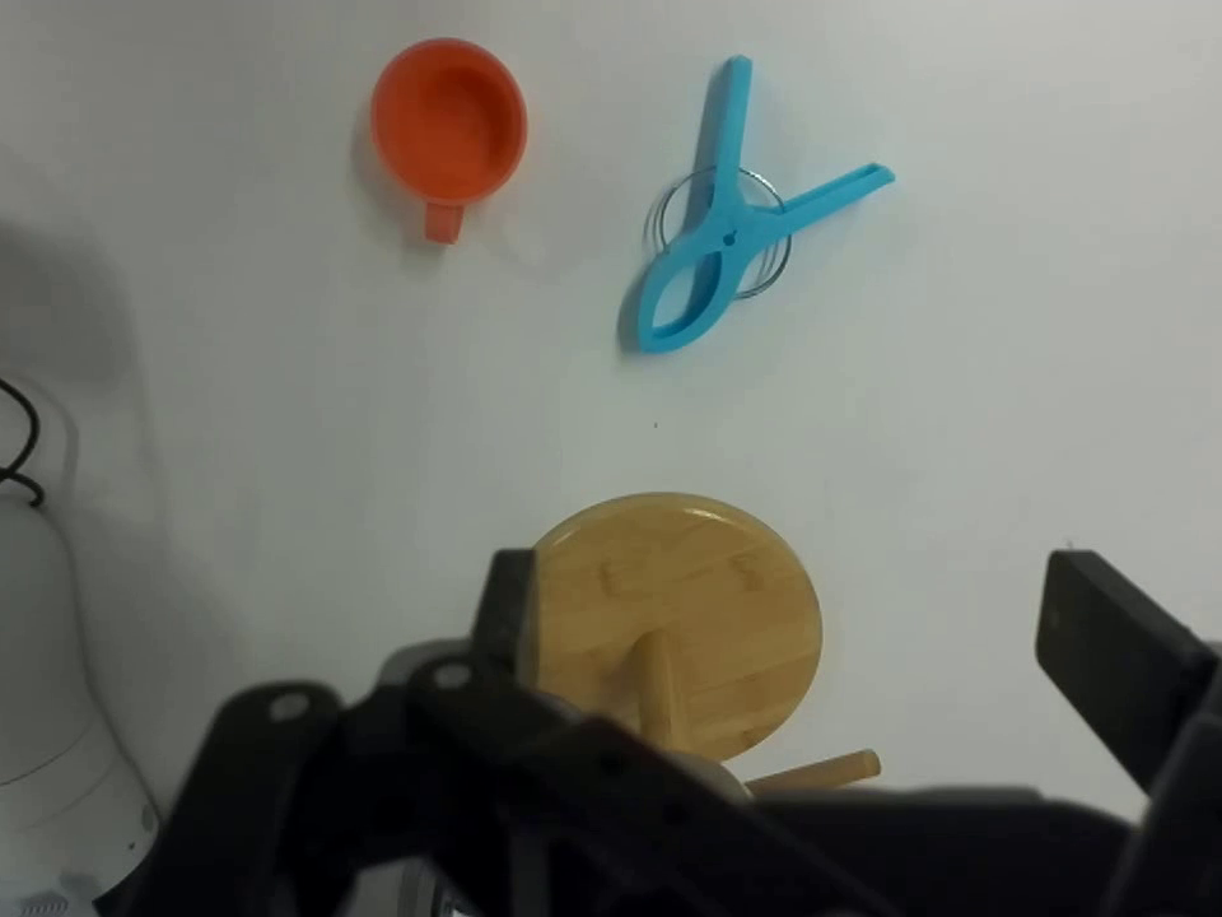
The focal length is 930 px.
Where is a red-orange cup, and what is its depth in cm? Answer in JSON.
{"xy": [447, 121], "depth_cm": 36.7}
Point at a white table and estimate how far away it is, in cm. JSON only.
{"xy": [971, 408], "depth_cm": 42.9}
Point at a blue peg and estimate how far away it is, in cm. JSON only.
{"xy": [731, 241], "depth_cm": 38.8}
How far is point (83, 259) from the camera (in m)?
0.414
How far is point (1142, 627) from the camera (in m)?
0.128
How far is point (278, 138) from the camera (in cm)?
39.0
